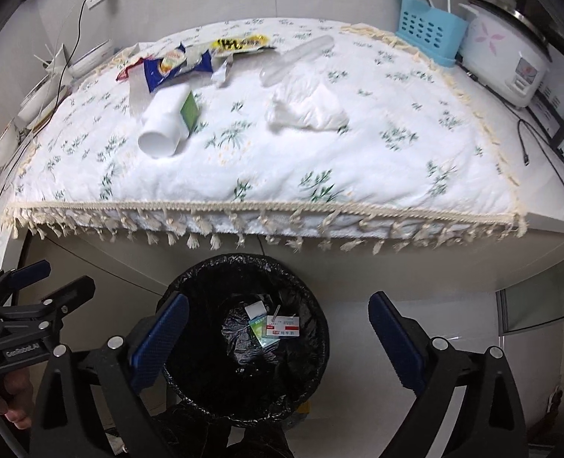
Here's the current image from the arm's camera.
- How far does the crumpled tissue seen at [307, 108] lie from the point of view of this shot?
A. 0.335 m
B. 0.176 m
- B. 0.176 m
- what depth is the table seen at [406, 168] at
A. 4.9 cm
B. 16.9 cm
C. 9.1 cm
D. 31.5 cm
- B. 16.9 cm
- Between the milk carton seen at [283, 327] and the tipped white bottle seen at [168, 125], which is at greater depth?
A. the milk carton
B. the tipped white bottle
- A. the milk carton
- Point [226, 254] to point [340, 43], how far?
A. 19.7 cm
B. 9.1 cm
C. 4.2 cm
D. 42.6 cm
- D. 42.6 cm
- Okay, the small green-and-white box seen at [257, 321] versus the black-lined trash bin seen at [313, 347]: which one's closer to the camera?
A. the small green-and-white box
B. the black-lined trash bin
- B. the black-lined trash bin
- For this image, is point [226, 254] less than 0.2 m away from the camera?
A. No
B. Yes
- A. No
